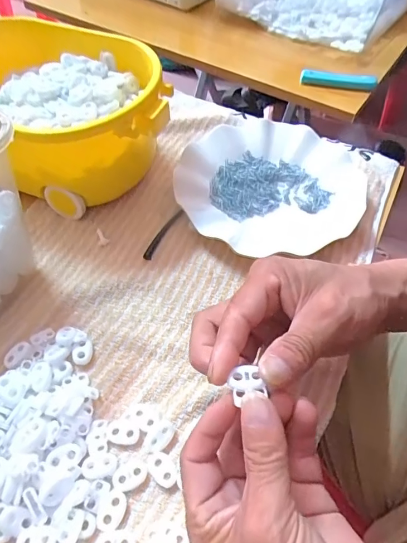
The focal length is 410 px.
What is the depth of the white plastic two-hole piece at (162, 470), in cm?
26.9
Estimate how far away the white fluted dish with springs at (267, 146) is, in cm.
42.1
